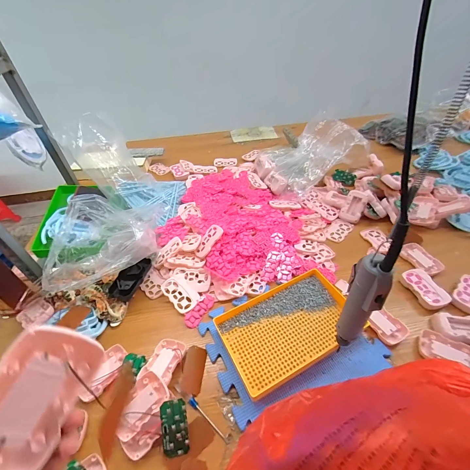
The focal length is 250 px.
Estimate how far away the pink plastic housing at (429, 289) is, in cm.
53.2
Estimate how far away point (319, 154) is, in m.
0.763
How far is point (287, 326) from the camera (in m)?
0.465
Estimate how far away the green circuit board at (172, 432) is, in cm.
37.1
